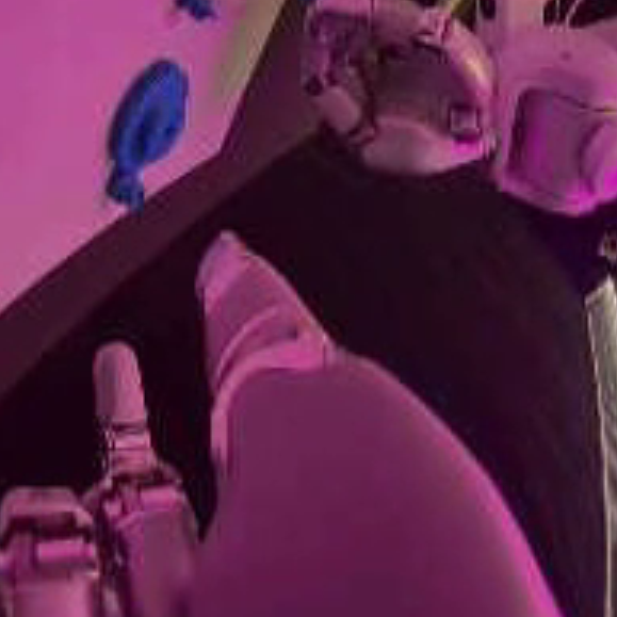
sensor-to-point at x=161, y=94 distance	24 centimeters
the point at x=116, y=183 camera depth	26 centimeters
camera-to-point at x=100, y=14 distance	17 centimeters
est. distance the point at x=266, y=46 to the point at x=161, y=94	16 centimeters
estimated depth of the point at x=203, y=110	34 centimeters
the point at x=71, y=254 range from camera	27 centimeters
